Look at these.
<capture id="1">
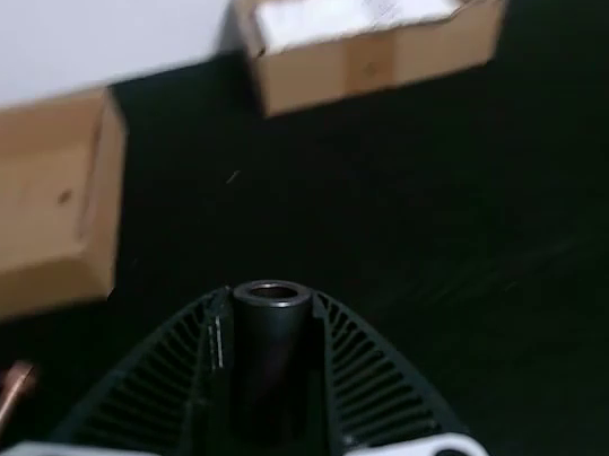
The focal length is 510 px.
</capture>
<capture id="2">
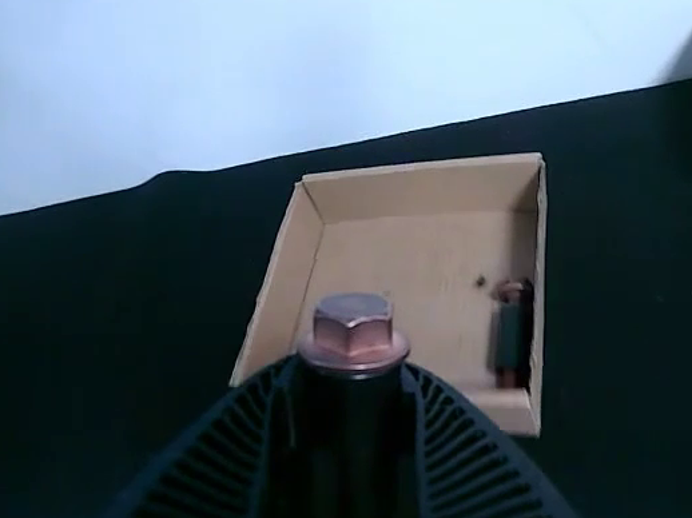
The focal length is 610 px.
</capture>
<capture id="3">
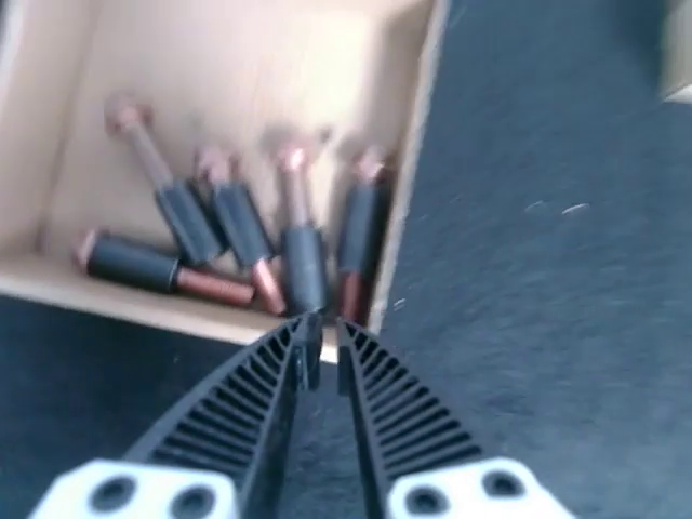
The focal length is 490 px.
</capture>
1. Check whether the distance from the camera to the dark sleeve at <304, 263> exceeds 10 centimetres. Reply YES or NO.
YES
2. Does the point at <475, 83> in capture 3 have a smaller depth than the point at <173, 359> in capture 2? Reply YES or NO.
YES
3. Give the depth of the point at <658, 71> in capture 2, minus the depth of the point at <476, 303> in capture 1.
11.8 centimetres
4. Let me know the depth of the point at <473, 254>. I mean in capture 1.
29.2 centimetres
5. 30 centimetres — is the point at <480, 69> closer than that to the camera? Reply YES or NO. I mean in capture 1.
NO
